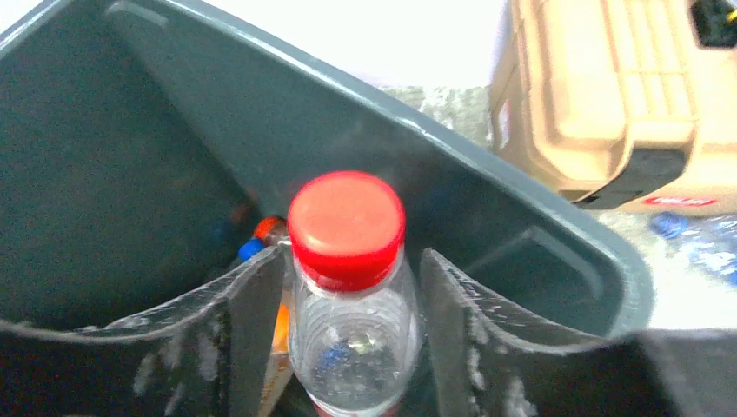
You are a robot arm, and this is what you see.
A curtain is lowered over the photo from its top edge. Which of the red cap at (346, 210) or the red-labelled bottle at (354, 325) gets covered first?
the red cap
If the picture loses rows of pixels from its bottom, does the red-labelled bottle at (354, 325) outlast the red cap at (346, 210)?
no
